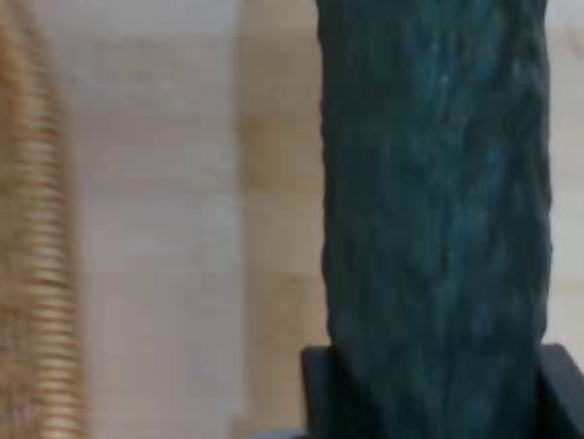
[INFO] distance camera to the spot at [124, 249]: 33.9 cm
[INFO] depth at the spot at [151, 389]: 32.9 cm
[INFO] 3D distance between the spot at [285, 228] and the spot at [124, 249]: 4.7 cm
[INFO] measured depth of the spot at [89, 261]: 33.9 cm
[INFO] measured depth of the spot at [255, 343]: 32.9 cm
[INFO] camera range to the spot at [285, 228]: 33.5 cm
